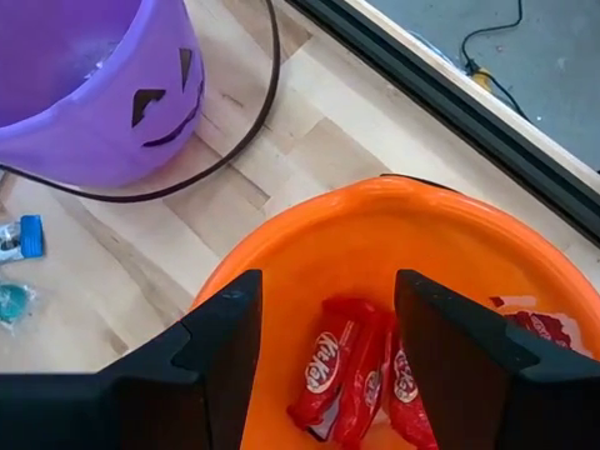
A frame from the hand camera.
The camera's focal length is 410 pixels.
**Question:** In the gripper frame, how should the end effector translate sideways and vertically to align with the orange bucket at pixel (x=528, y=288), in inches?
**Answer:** 3 to the right, then 1 down

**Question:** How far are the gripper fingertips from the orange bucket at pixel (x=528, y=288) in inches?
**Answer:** 4

